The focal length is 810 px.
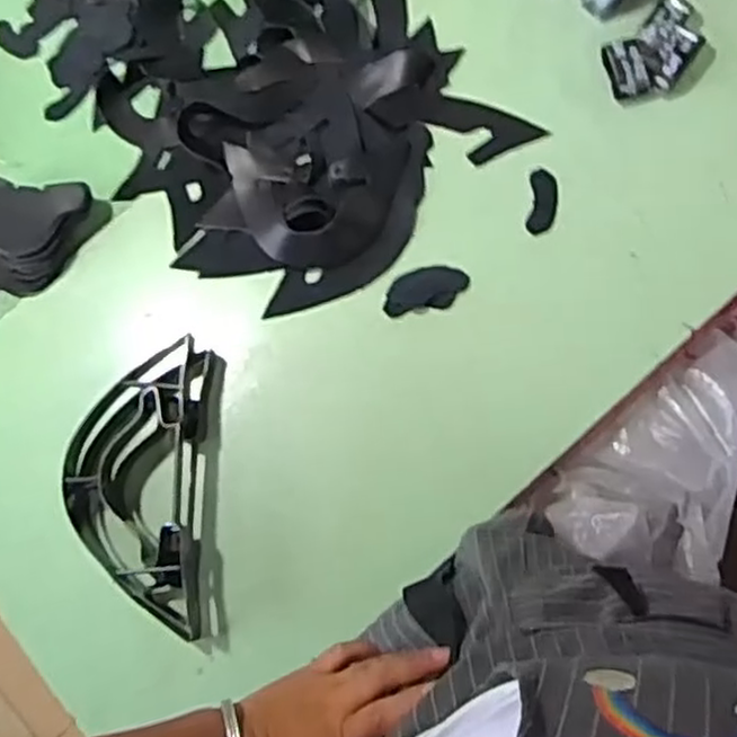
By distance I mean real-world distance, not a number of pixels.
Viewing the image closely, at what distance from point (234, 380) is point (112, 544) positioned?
8.09 inches

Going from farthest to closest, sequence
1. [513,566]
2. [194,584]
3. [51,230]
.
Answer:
[51,230]
[194,584]
[513,566]

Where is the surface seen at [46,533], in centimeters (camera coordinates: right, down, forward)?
(-33.3, 17.1, 82.7)

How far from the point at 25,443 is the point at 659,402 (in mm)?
668

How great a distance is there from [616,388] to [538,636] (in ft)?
1.428

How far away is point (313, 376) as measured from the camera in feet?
2.760

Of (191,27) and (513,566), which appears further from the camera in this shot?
(191,27)

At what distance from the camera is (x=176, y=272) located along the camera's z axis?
2.909 feet

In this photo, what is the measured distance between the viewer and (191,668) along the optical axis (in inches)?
30.06

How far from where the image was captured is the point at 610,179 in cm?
86.9

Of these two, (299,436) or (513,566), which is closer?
(513,566)

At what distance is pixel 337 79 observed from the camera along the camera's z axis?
2.939 ft

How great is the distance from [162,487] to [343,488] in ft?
0.606

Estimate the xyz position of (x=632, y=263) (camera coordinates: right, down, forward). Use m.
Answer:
(0.275, -0.110, 0.847)

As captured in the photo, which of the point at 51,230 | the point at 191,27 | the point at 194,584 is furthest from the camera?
the point at 191,27

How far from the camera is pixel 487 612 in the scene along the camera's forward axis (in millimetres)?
529

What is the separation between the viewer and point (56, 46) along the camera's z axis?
970 mm

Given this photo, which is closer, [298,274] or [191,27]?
[298,274]

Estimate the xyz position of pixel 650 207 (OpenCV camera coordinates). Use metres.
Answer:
(0.299, -0.170, 0.862)

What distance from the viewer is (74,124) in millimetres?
950

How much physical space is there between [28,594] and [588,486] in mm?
586

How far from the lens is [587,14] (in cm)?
90.3

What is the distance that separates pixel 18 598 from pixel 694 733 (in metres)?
0.722
